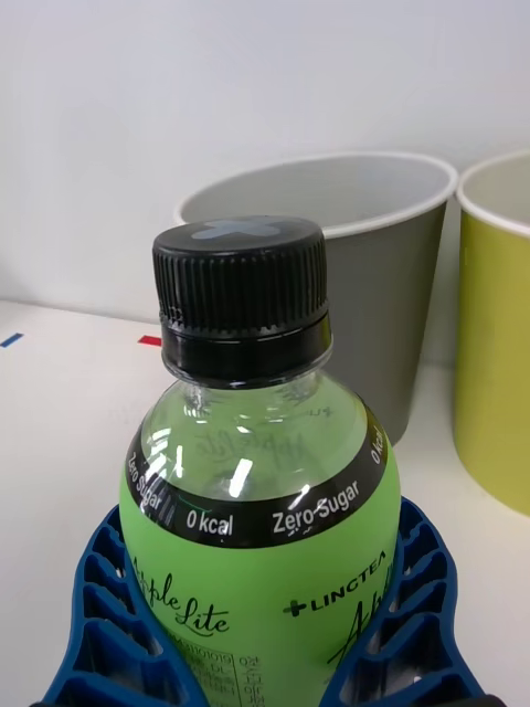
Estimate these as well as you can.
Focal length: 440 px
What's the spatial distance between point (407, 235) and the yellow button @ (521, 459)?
No yellow button in view, so I can't say.
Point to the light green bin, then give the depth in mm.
(497, 366), 283 millimetres
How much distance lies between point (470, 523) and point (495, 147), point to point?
Best guess: 305 millimetres.
